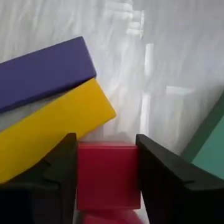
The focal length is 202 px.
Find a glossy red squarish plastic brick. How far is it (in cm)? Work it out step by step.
Position in the image: (108, 173)
Edges: (108, 143), (108, 209)
Span in pixels = 209 − 143 = 66 px
Actual span ≈ 2.9 cm
Distance from the camera = focal length × actual span / span in pixels = 202 × 2.9 / 66 = 8.9 cm
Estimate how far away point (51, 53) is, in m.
0.111
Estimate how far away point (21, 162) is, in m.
0.102
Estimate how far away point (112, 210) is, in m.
0.096
